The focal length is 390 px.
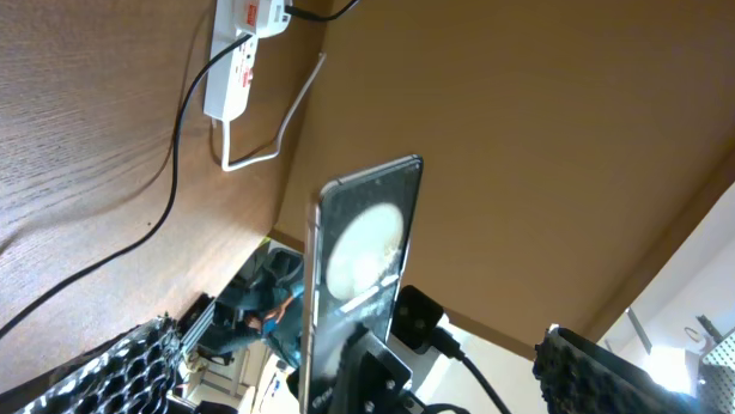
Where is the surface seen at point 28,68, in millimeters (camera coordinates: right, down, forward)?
(-195, -79, 220)

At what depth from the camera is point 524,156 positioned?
0.754 meters

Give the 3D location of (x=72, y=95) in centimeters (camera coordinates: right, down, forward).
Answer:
(-19.6, -7.4, 25.5)

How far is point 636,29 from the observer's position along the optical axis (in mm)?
631

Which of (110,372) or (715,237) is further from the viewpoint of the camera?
(715,237)

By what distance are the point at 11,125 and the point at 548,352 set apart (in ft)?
0.964

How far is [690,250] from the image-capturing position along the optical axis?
2304 millimetres

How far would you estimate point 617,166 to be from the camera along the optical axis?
72.2cm

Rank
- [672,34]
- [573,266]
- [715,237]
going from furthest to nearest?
1. [715,237]
2. [573,266]
3. [672,34]

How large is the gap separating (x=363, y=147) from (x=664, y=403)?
791mm

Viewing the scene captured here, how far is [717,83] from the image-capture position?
0.637 metres

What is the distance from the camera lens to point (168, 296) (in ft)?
1.690

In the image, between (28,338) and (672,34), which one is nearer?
(28,338)

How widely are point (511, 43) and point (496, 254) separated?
42.9 cm

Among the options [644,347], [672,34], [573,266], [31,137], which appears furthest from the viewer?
[644,347]

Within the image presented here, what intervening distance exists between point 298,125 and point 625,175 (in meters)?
0.646

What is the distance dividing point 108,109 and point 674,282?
3.041m

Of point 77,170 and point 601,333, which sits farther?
point 601,333

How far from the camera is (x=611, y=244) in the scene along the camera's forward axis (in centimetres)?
78.3

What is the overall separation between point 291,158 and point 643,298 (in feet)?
8.671

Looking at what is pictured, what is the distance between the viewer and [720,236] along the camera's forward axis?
2232 millimetres

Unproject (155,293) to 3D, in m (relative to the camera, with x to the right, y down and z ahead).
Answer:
(-0.263, 0.107, 0.477)

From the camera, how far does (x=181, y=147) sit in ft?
1.344
